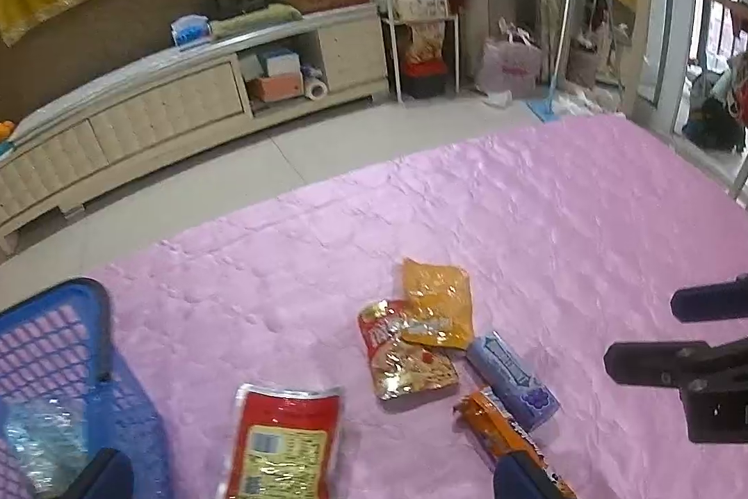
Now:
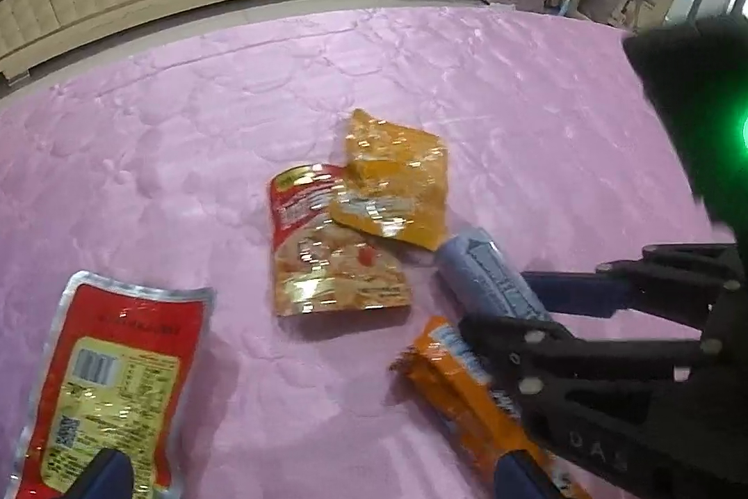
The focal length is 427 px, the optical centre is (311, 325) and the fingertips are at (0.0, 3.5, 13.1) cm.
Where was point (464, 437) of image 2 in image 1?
[493, 447]
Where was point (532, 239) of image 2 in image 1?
[531, 325]
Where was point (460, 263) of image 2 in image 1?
[481, 353]
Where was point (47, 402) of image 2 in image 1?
[236, 467]
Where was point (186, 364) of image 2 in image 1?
[331, 434]
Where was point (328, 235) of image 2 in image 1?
[402, 348]
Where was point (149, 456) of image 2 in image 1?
[313, 490]
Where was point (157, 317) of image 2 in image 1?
[306, 408]
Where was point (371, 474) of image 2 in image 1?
[451, 481]
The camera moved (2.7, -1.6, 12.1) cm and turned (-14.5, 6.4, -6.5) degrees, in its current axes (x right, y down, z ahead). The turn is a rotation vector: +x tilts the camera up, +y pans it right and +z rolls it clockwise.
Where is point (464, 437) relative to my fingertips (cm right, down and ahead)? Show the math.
In image 1: (493, 447)
Lens distortion: too large to triangulate
Depth ≈ 15.3 cm
Right of the camera ≈ 5.9 cm
Down from the camera ≈ 4.3 cm
From the fingertips = (right, down, depth) − fingertips = (5.9, 4.3, 15.3) − (0.0, 3.5, 13.1) = (5.9, 0.8, 2.2) cm
Between the fingers? no
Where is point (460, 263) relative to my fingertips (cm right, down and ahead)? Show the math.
In image 1: (481, 353)
Lens distortion: too large to triangulate
Depth ≈ 17.7 cm
Right of the camera ≈ 6.5 cm
Down from the camera ≈ -2.7 cm
From the fingertips = (right, down, depth) − fingertips = (6.5, -2.7, 17.7) − (0.0, 3.5, 13.1) = (6.5, -6.2, 4.6) cm
Between the fingers? no
